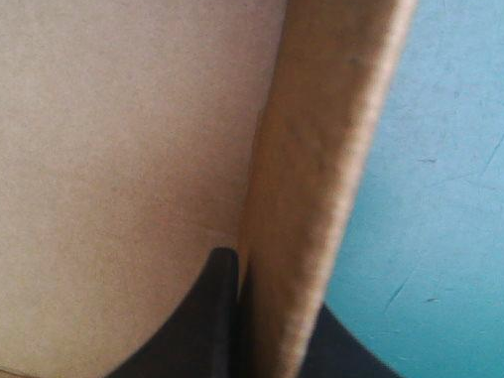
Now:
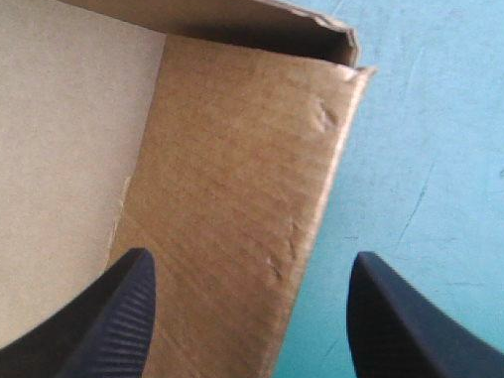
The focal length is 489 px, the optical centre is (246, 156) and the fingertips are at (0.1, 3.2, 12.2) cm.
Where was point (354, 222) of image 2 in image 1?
[432, 142]
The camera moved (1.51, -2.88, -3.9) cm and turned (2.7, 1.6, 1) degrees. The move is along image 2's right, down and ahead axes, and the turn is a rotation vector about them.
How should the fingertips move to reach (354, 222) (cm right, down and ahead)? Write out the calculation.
Same point in image 1: (432, 142)
Lens distortion: small
With the camera's turn undone = (432, 142) rotated by (-2.7, -1.6, -1) degrees = (416, 162)
Parallax in x = 416 - 354 = 62 px
Pixels from centre = 416 - 246 = 170 px
Depth = (focal length * move right - pixels from centre * move ahead) / parallax = (489 * 1.51 - 170 * (-3.9)) / 62 = (738.39 - (-663)) / 62 = 1401.39 / 62 = 22.6 cm
Right of the camera = (x - centre x) * depth / focal length = (354 - 246) * 22.6 / 489 = 5.0 cm
Down from the camera = (y - centre y) * depth / focal length = (222 - 156) * 22.6 / 489 = 3.1 cm
From the fingertips = (right, down, depth) - fingertips = (5.0, 3.1, 22.6) - (0.1, 3.2, 12.2) = (4.9, -0.1, 10.4) cm
Between the fingers? no
